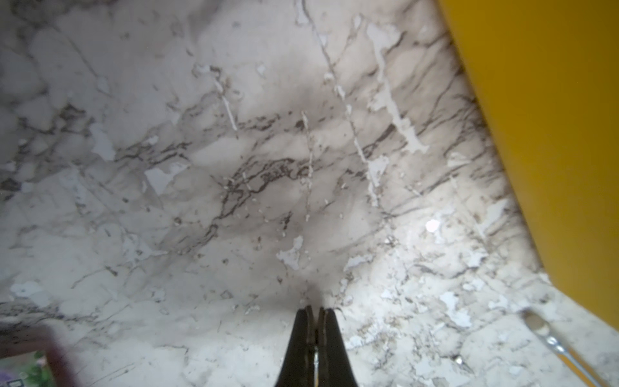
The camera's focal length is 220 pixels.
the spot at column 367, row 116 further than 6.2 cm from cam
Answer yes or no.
yes
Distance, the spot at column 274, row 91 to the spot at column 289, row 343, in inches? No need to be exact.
3 in
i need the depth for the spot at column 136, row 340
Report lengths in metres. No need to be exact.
0.11 m
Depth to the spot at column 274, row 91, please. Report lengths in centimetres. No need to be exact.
8 cm
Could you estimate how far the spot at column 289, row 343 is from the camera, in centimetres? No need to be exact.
7 cm
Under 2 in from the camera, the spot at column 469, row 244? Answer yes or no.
no
